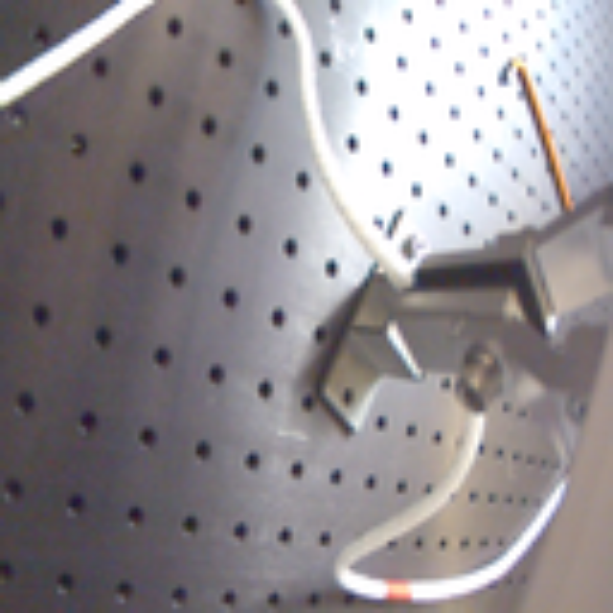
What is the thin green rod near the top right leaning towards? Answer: The thin rod near the top right is orange, not green, and its lower end points towards the grey metal assembly on the right.
What's the spatial distance between the spot at pixel (361, 371) and point (193, 486)? Answer in inches. Answer: 3.7
how far away is point (567, 117) from the camera in this shot
Answer in inches. Answer: 15.8
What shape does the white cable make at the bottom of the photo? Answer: It bends round in a curved U shape.
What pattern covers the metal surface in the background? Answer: It has a regular grid of small dark holes.
From where this photo was taken, how far away is the spot at pixel (361, 371)? Answer in inches. Answer: 9.9
Estimate how far point (471, 45) lies from point (495, 117) in the physical scene. Answer in inches. Answer: 1.7
